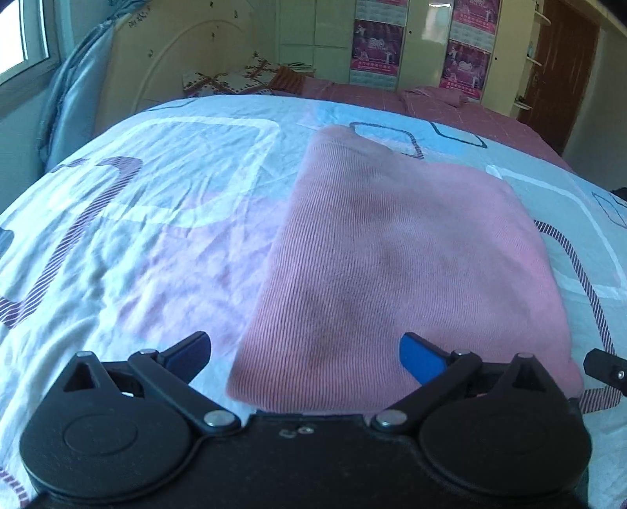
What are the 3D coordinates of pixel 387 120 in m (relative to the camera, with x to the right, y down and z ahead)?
(0.149, -0.269, 0.475)

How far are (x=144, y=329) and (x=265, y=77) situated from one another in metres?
1.535

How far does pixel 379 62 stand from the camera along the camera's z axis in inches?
73.63

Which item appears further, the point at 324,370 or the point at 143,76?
the point at 143,76

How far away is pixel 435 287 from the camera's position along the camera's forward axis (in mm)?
163

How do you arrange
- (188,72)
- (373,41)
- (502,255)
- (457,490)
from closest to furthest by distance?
(457,490), (502,255), (188,72), (373,41)

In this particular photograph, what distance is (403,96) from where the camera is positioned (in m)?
1.447

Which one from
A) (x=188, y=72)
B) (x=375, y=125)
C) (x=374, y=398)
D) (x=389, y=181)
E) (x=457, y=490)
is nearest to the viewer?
(x=457, y=490)

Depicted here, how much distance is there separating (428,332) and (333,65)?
246.7cm

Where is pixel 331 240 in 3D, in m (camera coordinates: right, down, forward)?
(0.014, -0.015, 0.171)

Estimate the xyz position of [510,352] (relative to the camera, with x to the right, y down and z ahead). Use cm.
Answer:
(12.2, 5.2, 13.9)

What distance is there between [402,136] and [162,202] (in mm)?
376

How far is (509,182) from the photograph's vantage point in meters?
0.372

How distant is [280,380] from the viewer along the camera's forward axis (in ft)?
0.414

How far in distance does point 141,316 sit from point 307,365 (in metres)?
0.127

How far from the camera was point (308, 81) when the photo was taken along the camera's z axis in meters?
1.575

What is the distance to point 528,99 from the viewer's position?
1.985 meters

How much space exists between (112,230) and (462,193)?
0.334 metres

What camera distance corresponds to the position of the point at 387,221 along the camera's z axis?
19.5cm

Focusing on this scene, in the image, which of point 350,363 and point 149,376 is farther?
point 350,363

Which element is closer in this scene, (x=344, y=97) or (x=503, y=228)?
(x=503, y=228)

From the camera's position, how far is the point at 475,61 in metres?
1.643

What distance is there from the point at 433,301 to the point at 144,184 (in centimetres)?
30.4
